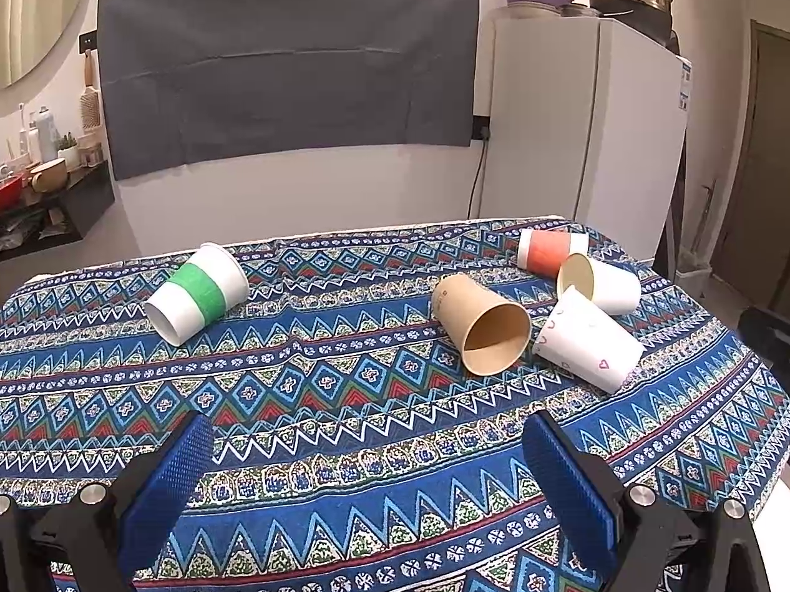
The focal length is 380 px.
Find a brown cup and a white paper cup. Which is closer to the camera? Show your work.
Brown cup: pixel (462, 303), depth ≈ 32.4 cm
White paper cup: pixel (576, 337), depth ≈ 29.1 cm
Depths: 29.1 < 32.4
Closer: white paper cup
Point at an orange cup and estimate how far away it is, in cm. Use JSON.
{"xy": [541, 252], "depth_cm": 44.8}
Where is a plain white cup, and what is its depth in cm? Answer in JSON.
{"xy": [608, 286], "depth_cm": 35.9}
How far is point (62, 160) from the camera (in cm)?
66.2
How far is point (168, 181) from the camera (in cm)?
100.0
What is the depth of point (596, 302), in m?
0.360
